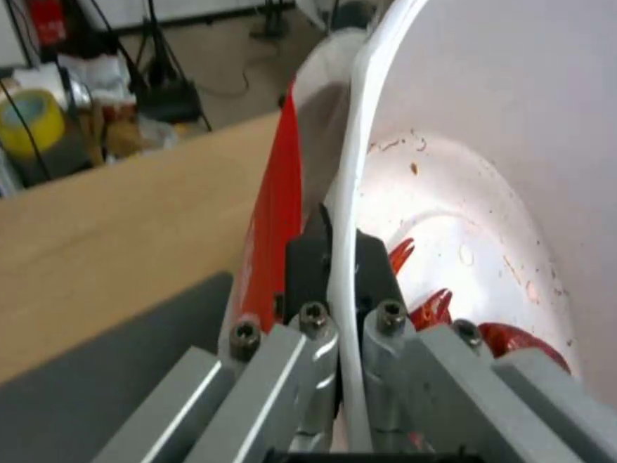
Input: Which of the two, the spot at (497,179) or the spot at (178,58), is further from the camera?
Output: The spot at (178,58).
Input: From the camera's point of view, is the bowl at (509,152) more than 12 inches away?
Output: No.
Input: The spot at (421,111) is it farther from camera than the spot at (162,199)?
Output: No.
